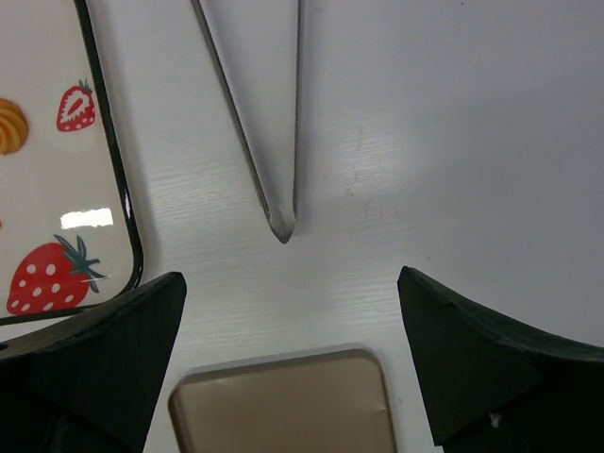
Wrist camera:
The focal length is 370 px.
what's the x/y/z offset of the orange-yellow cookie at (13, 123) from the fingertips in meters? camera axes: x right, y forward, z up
-0.216, 0.132, 0.100
